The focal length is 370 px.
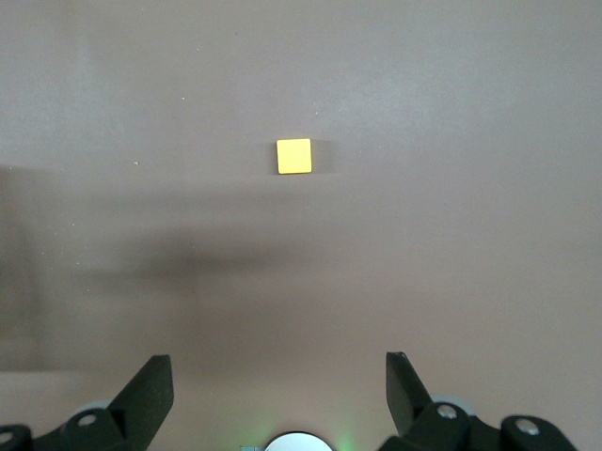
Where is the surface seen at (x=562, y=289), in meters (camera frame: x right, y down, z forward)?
(0.449, 0.109, 0.623)

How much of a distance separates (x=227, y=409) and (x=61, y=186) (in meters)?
0.511

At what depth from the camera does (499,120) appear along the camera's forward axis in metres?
0.566

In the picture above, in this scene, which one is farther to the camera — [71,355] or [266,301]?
[71,355]

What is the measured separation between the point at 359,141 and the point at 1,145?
1.969 feet

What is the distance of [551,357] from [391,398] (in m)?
0.682

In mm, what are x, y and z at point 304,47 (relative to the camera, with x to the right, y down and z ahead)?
(1, -275, 555)

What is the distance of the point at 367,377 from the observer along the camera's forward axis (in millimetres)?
679

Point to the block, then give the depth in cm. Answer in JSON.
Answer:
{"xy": [294, 156], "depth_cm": 55.8}

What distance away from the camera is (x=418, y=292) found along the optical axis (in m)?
0.636

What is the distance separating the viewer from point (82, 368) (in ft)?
2.302

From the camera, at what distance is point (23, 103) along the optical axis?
592 millimetres

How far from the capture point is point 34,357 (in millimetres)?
700

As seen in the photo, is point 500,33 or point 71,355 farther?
point 71,355

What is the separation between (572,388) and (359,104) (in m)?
0.644

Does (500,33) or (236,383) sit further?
(236,383)

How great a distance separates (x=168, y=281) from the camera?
65.2 cm

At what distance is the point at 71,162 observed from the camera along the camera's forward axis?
0.610 m
